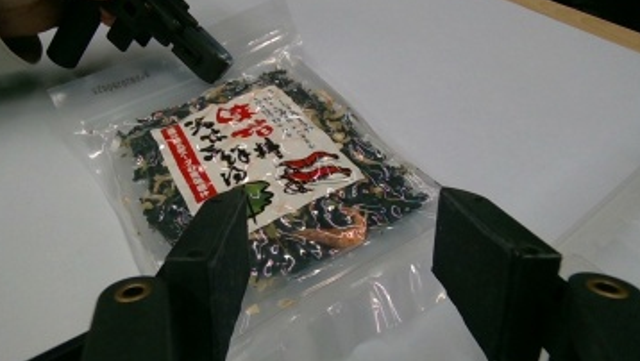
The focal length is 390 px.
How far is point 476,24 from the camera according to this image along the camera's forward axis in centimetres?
38.1

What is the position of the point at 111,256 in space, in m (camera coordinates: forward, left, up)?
(0.220, 0.121, -0.044)

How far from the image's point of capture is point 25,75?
342 millimetres

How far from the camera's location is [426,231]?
224mm

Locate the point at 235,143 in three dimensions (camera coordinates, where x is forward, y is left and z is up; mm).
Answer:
(254, 56, 24)

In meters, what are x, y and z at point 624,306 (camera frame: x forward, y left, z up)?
(0.063, -0.049, -0.020)

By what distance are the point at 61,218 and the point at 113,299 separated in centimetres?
21.7

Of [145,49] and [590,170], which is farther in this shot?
[145,49]

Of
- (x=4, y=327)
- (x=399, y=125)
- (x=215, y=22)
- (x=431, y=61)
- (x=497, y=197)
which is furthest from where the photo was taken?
(x=215, y=22)

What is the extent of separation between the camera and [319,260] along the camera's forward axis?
0.659 ft

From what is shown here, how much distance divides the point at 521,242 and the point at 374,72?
278 millimetres

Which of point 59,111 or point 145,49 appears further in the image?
point 145,49

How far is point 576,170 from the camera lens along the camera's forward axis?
255 millimetres

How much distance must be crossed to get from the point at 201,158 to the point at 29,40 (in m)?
0.210

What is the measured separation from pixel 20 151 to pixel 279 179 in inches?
8.06

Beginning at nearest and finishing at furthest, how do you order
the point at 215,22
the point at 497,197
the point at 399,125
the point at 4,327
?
the point at 4,327
the point at 497,197
the point at 399,125
the point at 215,22

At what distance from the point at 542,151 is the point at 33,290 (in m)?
0.325

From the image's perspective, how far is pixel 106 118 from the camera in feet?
0.980

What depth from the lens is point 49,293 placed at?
206mm

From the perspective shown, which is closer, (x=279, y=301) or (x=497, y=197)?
(x=279, y=301)

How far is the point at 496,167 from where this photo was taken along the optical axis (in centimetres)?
25.9

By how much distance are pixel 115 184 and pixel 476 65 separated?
29.9 centimetres

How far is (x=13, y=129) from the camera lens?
0.970 feet
